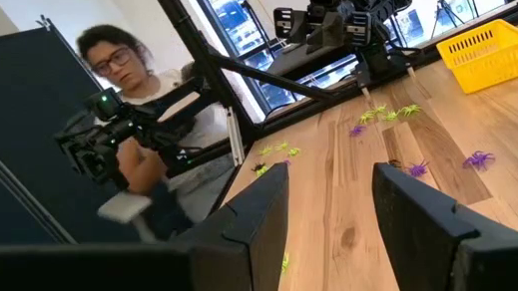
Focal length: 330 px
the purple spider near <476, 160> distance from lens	0.371 metres.
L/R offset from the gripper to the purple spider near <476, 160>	0.187 metres to the right.
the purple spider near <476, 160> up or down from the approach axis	Down.
